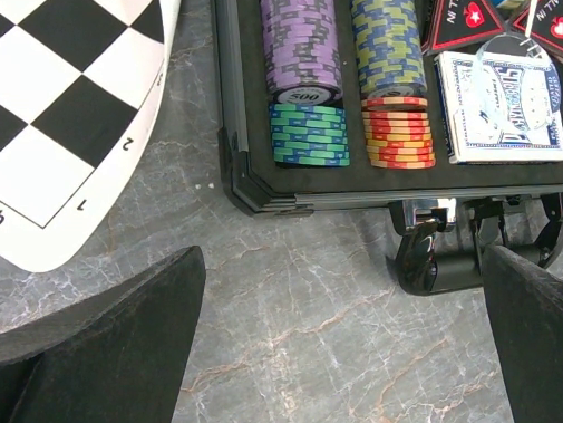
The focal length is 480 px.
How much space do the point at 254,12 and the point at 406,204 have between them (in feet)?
0.415

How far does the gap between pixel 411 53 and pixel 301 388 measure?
0.194 metres

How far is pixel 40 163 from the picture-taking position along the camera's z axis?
0.826ft

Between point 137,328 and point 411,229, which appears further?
point 411,229

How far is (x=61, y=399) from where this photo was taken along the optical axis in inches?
3.19

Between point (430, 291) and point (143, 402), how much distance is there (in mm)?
217

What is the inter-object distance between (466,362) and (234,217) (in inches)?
7.05

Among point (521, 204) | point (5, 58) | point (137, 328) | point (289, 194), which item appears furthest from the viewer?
point (521, 204)

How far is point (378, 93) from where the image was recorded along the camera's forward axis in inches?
10.02

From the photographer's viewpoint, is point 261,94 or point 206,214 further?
point 206,214

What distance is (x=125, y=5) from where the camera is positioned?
0.276m

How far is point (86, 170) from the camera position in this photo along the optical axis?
25.6 centimetres

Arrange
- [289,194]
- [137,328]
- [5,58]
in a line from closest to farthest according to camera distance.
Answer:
[137,328], [289,194], [5,58]

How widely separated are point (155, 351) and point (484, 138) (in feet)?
0.729

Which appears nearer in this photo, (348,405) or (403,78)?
(403,78)

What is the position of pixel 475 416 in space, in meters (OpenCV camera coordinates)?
(0.127, 0.134, 0.303)

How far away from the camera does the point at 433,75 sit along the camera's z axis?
10.65 inches

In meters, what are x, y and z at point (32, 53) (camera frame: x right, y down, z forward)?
(-0.124, -0.080, 0.259)

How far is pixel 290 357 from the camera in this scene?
0.274 meters

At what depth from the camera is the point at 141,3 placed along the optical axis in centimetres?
27.8

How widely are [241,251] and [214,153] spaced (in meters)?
0.058

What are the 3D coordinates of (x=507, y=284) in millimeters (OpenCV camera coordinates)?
(59, 19, 118)

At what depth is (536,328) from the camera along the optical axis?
0.328 ft
